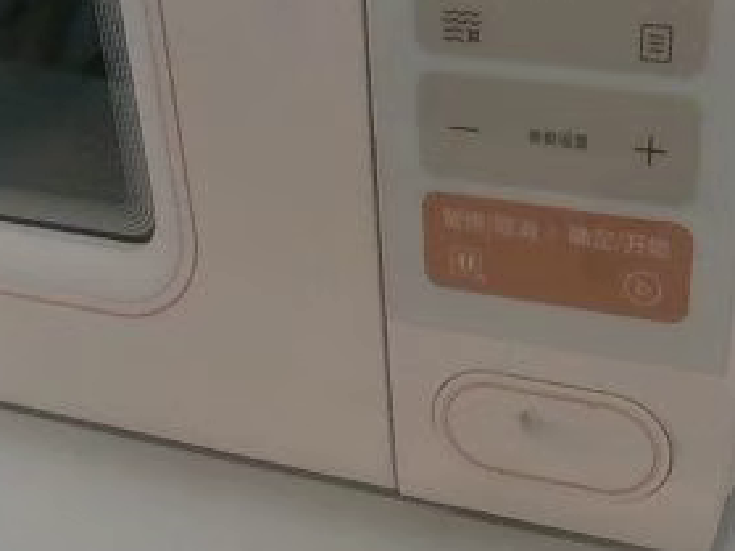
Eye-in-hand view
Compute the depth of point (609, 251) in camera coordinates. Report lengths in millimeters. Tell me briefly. Close to 210 millimeters.
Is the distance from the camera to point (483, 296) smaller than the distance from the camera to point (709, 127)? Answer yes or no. No.
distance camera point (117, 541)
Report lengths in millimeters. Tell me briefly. That's 289 millimeters.
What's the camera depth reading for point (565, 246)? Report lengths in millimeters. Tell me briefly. Roughly 213 millimeters.
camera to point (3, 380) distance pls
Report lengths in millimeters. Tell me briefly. 325 millimeters or so.
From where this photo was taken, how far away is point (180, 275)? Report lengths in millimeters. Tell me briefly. Point (180, 275) sits about 269 millimeters away.
